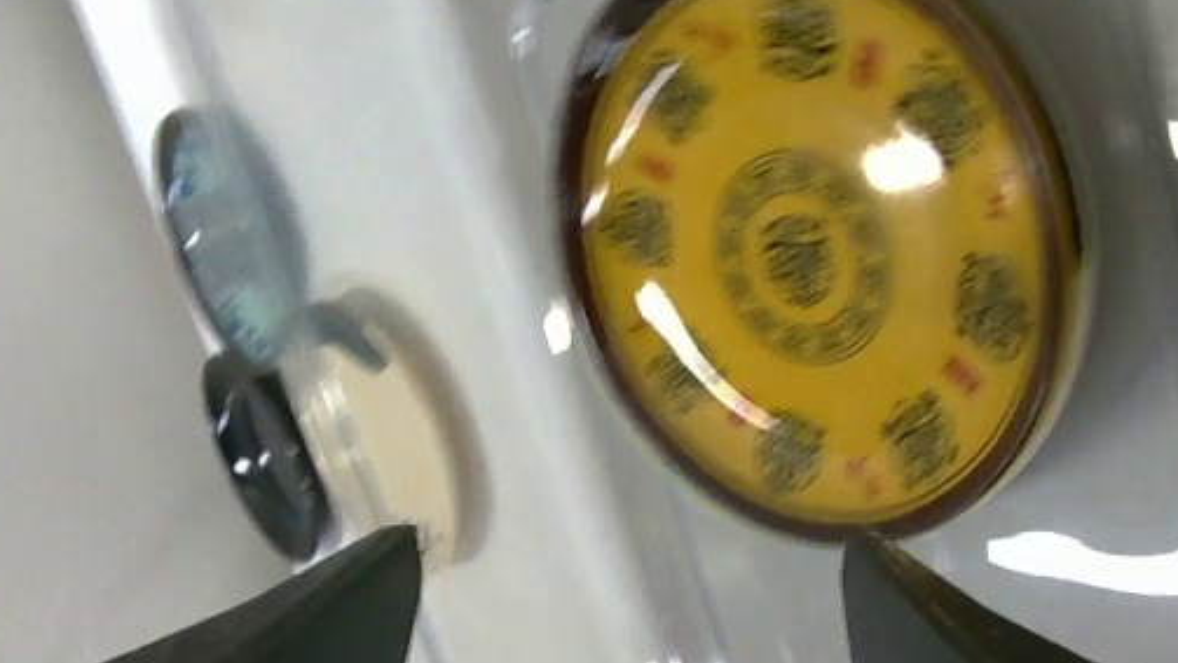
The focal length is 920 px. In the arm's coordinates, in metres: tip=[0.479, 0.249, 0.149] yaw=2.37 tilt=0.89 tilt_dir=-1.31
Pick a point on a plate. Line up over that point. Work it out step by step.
Plate: pixel (818, 254)
Going straight down, the gripper lands at: (956, 382)
Error right in the picture ≈ -0.042 m
Error up in the picture ≈ 0.022 m
Picture right, in the arm's axes = (cos(yaw), sin(yaw)) = (cos(2.37), sin(2.37)) = (-0.717, 0.697)
Picture up, in the arm's axes = (-sin(yaw), cos(yaw)) = (-0.697, -0.717)
Move = error right * picture right + error up * picture up = -0.042 * (-0.717, 0.697) + 0.022 * (-0.697, -0.717) = (0.015, -0.045) m
New position = tip + move = (0.479, 0.249) + (0.015, -0.045) = (0.494, 0.204) m
Length of the move = sqrt(0.015^2 + (-0.045)^2) = 0.047 m
Lined up already (within 0.02 m)? 0.047 >= 0.02, so no
